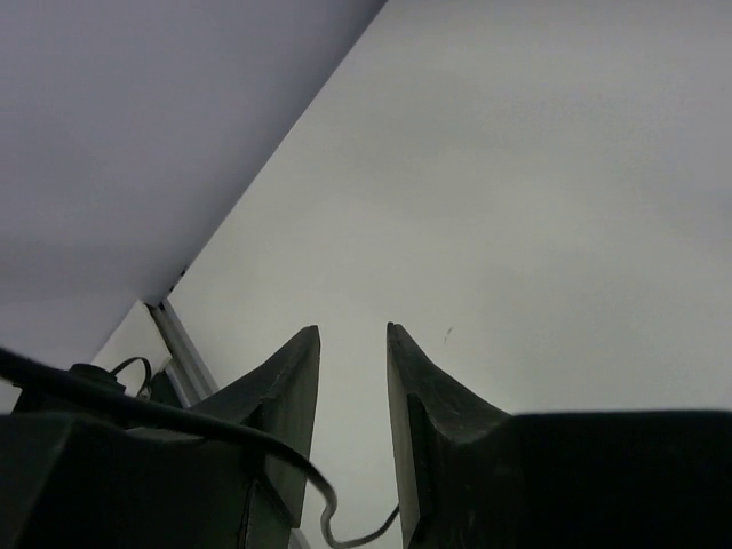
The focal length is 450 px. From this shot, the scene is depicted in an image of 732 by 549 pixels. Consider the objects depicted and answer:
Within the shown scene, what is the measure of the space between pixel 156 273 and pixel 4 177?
0.731 feet

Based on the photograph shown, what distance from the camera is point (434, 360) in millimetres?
338

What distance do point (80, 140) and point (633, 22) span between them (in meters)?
0.628

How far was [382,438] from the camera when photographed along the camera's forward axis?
33.3 cm

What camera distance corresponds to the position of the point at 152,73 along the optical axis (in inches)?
23.42

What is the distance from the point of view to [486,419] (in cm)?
7.4

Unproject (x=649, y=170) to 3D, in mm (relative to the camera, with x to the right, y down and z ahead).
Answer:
(191, -73, 304)

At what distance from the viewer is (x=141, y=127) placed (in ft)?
2.003

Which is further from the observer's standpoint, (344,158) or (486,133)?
(344,158)

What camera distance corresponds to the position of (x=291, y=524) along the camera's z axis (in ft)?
0.328

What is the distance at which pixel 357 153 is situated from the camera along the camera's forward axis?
1.733 feet

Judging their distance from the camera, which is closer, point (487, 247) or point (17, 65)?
point (487, 247)

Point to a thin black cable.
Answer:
[331, 500]

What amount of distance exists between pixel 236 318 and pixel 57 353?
340 millimetres

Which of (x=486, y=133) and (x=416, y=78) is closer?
(x=486, y=133)

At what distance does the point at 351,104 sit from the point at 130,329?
0.451 metres

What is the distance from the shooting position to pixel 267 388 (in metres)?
0.092

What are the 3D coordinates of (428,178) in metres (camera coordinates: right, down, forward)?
(0.058, -0.095, 0.434)
